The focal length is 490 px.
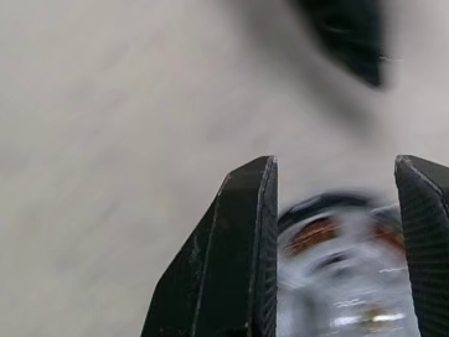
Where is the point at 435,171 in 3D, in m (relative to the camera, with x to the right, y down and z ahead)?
(0.038, 0.001, 0.085)

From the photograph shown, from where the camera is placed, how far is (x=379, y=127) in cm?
22.1

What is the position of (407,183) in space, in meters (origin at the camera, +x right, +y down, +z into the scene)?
(0.034, 0.003, 0.089)

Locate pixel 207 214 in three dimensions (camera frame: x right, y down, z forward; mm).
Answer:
(-2, 7, 78)

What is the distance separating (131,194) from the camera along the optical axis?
17.6cm

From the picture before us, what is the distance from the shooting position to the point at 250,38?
0.222 meters

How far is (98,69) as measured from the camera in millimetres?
201

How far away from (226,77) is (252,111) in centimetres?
2.0

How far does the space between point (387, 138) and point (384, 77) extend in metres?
0.029

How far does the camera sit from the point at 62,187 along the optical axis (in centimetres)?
17.7

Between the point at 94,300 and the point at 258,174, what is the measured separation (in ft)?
0.307

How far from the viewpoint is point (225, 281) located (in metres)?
0.066

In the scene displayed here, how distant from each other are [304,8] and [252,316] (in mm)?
160

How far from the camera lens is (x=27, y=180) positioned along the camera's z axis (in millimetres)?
178

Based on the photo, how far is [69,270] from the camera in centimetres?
16.3

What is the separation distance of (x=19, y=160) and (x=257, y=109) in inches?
3.66

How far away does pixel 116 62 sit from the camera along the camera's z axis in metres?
0.203
